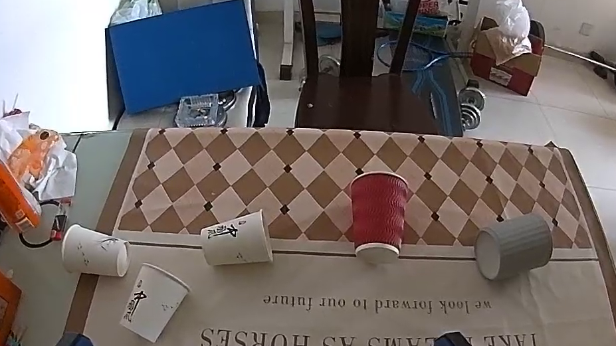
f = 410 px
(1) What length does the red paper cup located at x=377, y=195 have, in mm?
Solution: 127
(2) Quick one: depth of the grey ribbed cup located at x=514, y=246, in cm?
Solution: 48.2
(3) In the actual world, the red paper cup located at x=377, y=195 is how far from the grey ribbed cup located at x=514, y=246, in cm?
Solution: 21.0
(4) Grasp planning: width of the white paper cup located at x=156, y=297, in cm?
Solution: 6.1
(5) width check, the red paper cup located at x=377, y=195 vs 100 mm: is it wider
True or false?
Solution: false
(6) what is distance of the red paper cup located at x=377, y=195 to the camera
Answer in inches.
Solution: 21.6
